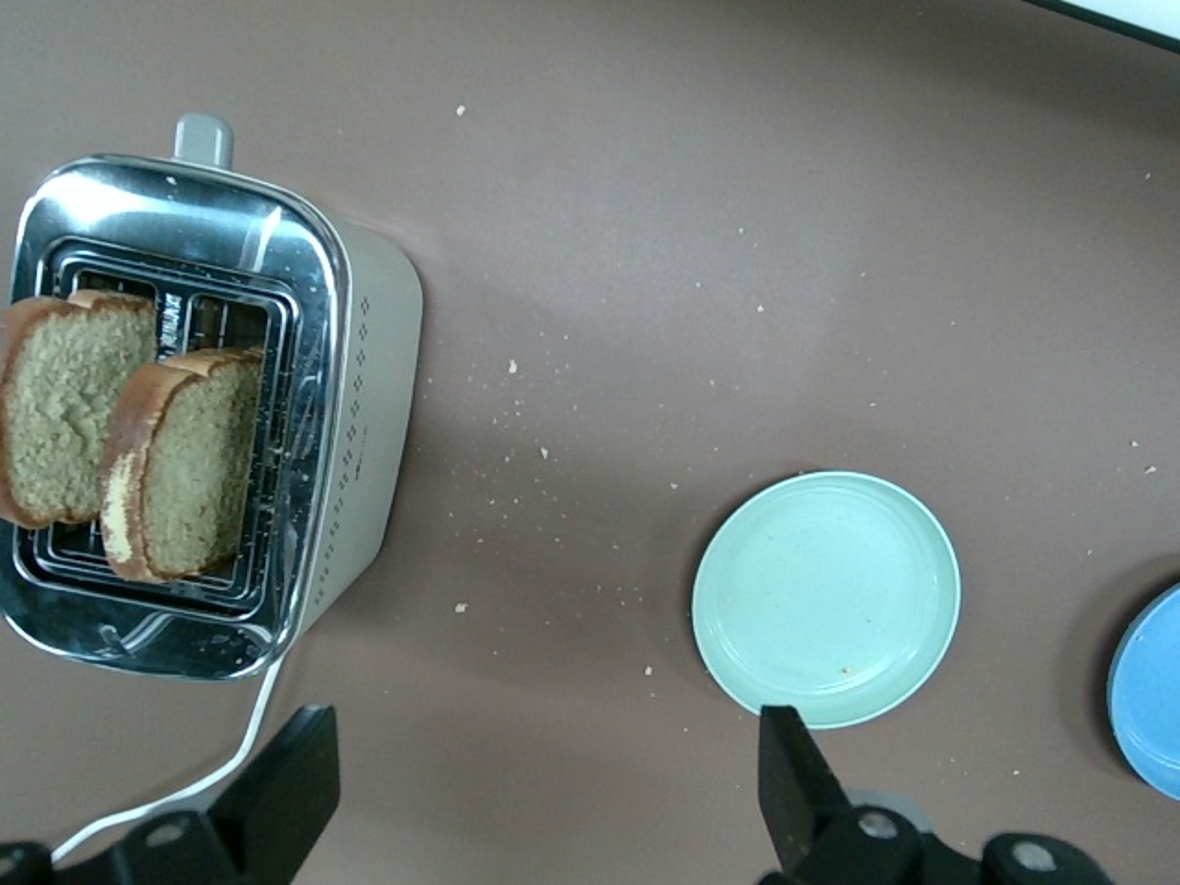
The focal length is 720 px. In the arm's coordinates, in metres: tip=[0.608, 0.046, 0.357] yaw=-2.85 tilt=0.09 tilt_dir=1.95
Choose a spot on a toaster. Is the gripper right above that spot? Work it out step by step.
Toaster: pixel (244, 266)
Where the gripper would land: (577, 446)
Gap right in the picture ≈ -0.144 m
Gap up in the picture ≈ 0.117 m
Picture right, in the arm's axes = (cos(yaw), sin(yaw)) = (cos(-2.85), sin(-2.85)) = (-0.958, -0.287)
Picture up, in the arm's axes = (-sin(yaw), cos(yaw)) = (0.287, -0.958)
Move = gap right × picture right + gap up × picture up = -0.144 × (-0.958, -0.287) + 0.117 × (0.287, -0.958) = (0.172, -0.071) m
New position = tip + move = (0.608, 0.046) + (0.172, -0.071) = (0.780, -0.025) m
Distance to move = √(0.172² + (-0.071)²) = 0.186 m
Lined up (within 0.02 m)? 0.186 ≥ 0.02, so no
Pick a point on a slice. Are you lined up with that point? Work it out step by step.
Slice: pixel (181, 423)
Where the gripper would land: (577, 446)
Gap right in the picture ≈ -0.164 m
Gap up in the picture ≈ 0.050 m
Picture right, in the arm's axes = (cos(yaw), sin(yaw)) = (cos(-2.85), sin(-2.85)) = (-0.958, -0.287)
Picture up, in the arm's axes = (-sin(yaw), cos(yaw)) = (0.287, -0.958)
Move = gap right × picture right + gap up × picture up = -0.164 × (-0.958, -0.287) + 0.050 × (0.287, -0.958) = (0.171, -0.001) m
New position = tip + move = (0.608, 0.046) + (0.171, -0.001) = (0.779, 0.045) m
Distance to move = √(0.171² + (-0.001)²) = 0.171 m
Lined up (within 0.02 m)? 0.171 ≥ 0.02, so no
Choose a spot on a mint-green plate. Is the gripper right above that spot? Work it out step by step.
Mint-green plate: pixel (825, 594)
Where the gripper would land: (577, 446)
Gap right in the picture ≈ 0.185 m
Gap up in the picture ≈ -0.116 m
Picture right, in the arm's axes = (cos(yaw), sin(yaw)) = (cos(-2.85), sin(-2.85)) = (-0.958, -0.287)
Picture up, in the arm's axes = (-sin(yaw), cos(yaw)) = (0.287, -0.958)
Move = gap right × picture right + gap up × picture up = 0.185 × (-0.958, -0.287) + (-0.116) × (0.287, -0.958) = (-0.211, 0.058) m
New position = tip + move = (0.608, 0.046) + (-0.211, 0.058) = (0.397, 0.104) m
Distance to move = √((-0.211)² + 0.058²) = 0.219 m
Lined up (within 0.02 m)? 0.219 ≥ 0.02, so no
